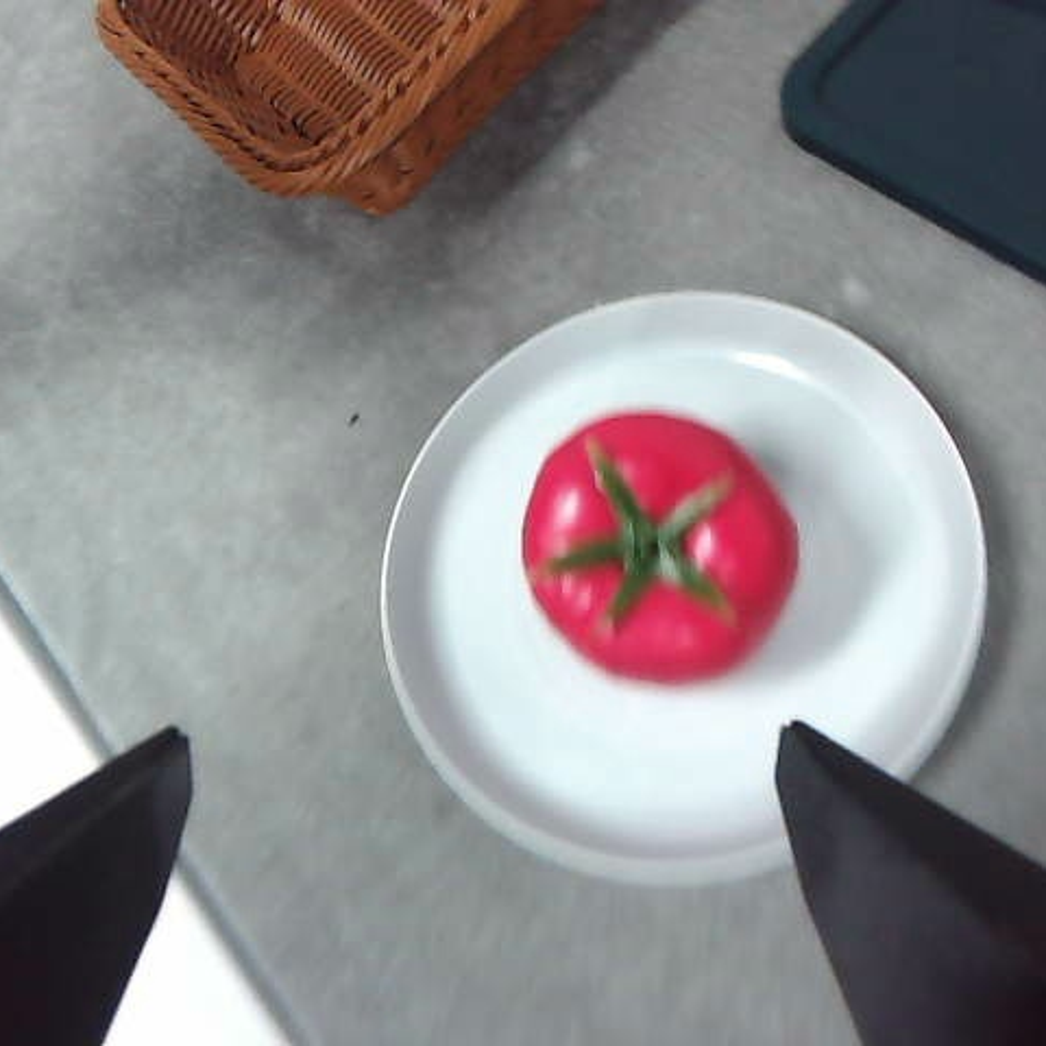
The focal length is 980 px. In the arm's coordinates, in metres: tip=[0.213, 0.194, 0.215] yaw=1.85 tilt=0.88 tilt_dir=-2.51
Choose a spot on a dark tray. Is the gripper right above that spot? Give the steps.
Dark tray: at (1005, 118)
Going straight down, the gripper lands at: (732, 887)
Error right in the image ≈ 0.115 m
Error up in the image ≈ 0.238 m
Image right, in the arm's axes = (cos(yaw), sin(yaw)) = (cos(1.85), sin(1.85)) = (-0.276, 0.961)
Image up, in the arm's axes = (-sin(yaw), cos(yaw)) = (-0.961, -0.276)
Move = error right * image right + error up * image up = 0.115 * (-0.276, 0.961) + 0.238 * (-0.961, -0.276) = (-0.260, 0.045) m
New position = tip + move = (0.213, 0.194) + (-0.260, 0.045) = (-0.047, 0.239) m
Distance to move = sqrt((-0.260)^2 + 0.045^2) = 0.264 m
Lined up (within 0.02 m)? 0.264 >= 0.02, so no
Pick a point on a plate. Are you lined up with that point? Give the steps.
Plate: at (637, 783)
Going straight down, the gripper lands at: (732, 887)
Error right in the image ≈ -0.025 m
Error up in the image ≈ 0.030 m
Image right, in the arm's axes = (cos(yaw), sin(yaw)) = (cos(1.85), sin(1.85)) = (-0.276, 0.961)
Image up, in the arm's axes = (-sin(yaw), cos(yaw)) = (-0.961, -0.276)
Move = error right * image right + error up * image up = -0.025 * (-0.276, 0.961) + 0.030 * (-0.961, -0.276) = (-0.022, -0.032) m
New position = tip + move = (0.213, 0.194) + (-0.022, -0.032) = (0.191, 0.162) m
Distance to move = sqrt((-0.022)^2 + (-0.032)^2) = 0.039 m
Lined up (within 0.02 m)? 0.039 >= 0.02, so no
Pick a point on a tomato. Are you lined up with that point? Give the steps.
Tomato: at (663, 554)
Going straight down, the gripper lands at: (732, 887)
Error right in the image ≈ 0.000 m
Error up in the image ≈ 0.078 m
Image right, in the arm's axes = (cos(yaw), sin(yaw)) = (cos(1.85), sin(1.85)) = (-0.276, 0.961)
Image up, in the arm's axes = (-sin(yaw), cos(yaw)) = (-0.961, -0.276)
Move = error right * image right + error up * image up = 0.000 * (-0.276, 0.961) + 0.078 * (-0.961, -0.276) = (-0.075, -0.022) m
New position = tip + move = (0.213, 0.194) + (-0.075, -0.022) = (0.138, 0.172) m
Distance to move = sqrt((-0.075)^2 + (-0.022)^2) = 0.078 m
Lined up (within 0.02 m)? 0.078 >= 0.02, so no
